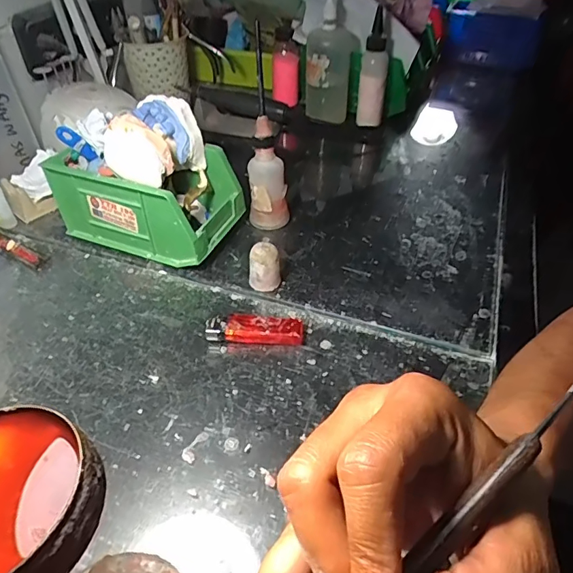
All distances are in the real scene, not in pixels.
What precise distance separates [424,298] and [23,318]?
1.197 feet

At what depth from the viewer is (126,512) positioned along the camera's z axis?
0.299m

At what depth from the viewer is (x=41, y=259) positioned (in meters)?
0.473

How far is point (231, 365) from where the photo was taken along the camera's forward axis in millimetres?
382

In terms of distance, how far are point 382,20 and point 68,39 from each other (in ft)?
1.349

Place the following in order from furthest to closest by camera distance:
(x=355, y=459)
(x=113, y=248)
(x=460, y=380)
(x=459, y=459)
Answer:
(x=113, y=248) > (x=460, y=380) > (x=459, y=459) > (x=355, y=459)

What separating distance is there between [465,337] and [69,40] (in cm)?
60.0

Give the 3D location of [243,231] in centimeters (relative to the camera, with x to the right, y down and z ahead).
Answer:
(-4.7, -6.1, 51.4)

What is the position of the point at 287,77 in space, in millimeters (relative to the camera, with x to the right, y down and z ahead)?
(2, -322, 724)

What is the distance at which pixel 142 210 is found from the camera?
43.8 centimetres

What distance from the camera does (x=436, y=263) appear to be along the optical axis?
0.466 metres

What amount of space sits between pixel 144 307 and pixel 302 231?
0.604 feet

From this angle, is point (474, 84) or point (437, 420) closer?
point (437, 420)

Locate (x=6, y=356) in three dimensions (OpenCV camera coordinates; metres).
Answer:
(-0.233, 0.059, 0.390)

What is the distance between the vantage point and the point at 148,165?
1.386 feet

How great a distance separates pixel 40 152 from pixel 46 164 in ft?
0.403

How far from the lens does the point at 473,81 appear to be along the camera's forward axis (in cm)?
82.9

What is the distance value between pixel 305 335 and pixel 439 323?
0.118 metres

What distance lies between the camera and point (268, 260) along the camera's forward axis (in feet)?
1.374

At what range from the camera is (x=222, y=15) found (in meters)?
0.795

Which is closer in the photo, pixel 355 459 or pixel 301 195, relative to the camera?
pixel 355 459

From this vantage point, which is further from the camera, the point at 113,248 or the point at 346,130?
the point at 346,130

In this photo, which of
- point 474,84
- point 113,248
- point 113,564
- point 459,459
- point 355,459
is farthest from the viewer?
point 474,84
